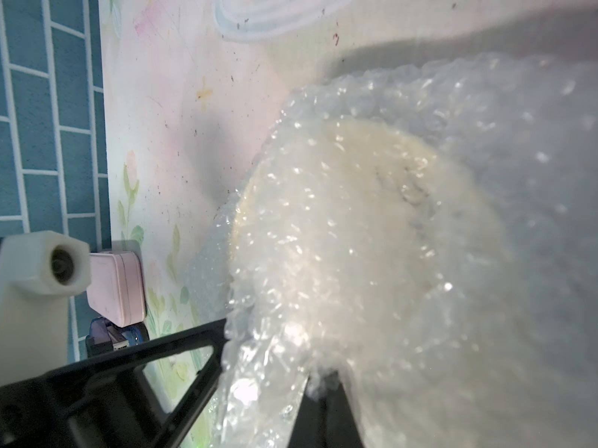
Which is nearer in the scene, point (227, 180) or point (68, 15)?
point (227, 180)

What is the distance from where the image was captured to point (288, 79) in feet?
0.464

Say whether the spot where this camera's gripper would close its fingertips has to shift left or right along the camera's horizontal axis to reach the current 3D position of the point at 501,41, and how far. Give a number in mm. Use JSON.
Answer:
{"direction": "right", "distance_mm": 55}

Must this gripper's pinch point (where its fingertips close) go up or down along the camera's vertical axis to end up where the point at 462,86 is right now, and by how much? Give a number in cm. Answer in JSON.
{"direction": "up", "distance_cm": 9.6}

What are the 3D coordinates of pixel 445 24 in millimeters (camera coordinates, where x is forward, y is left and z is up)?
(88, -53, 67)

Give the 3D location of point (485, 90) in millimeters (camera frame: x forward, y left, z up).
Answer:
(80, -62, 41)

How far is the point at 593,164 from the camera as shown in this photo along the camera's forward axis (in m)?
0.068

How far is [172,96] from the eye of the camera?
0.238m

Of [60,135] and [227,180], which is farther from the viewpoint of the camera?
[60,135]

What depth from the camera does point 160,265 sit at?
292 millimetres

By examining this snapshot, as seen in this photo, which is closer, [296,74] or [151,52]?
[296,74]

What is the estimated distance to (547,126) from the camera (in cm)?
7.2

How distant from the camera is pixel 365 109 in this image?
9.8 centimetres

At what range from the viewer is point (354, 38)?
0.113 meters

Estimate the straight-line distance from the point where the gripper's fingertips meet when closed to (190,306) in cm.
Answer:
19.9

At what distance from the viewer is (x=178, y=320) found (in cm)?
27.6

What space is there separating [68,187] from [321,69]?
46.1 centimetres

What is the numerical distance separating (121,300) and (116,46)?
288mm

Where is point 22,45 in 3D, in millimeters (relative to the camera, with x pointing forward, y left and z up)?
(345, 351, 212)

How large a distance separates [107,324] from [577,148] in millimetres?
491

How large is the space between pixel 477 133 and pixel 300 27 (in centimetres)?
10.4

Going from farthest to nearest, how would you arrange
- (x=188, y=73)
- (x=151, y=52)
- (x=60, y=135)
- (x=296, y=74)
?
(x=60, y=135)
(x=151, y=52)
(x=188, y=73)
(x=296, y=74)

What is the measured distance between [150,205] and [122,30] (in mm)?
192

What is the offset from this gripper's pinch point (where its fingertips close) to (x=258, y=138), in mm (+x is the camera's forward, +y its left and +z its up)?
(70, 36, 103)

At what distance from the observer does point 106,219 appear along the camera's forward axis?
44.8cm

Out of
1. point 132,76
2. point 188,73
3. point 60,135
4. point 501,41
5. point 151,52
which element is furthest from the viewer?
point 60,135

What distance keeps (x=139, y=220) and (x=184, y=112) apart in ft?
0.529
